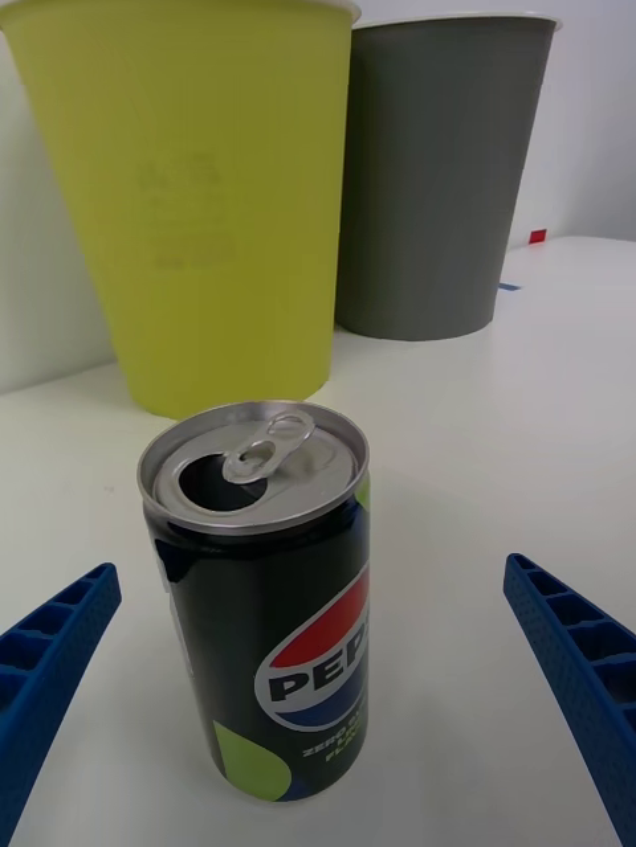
* **true width of the can:** 0.048 m
* **the can estimated length:** 0.113 m
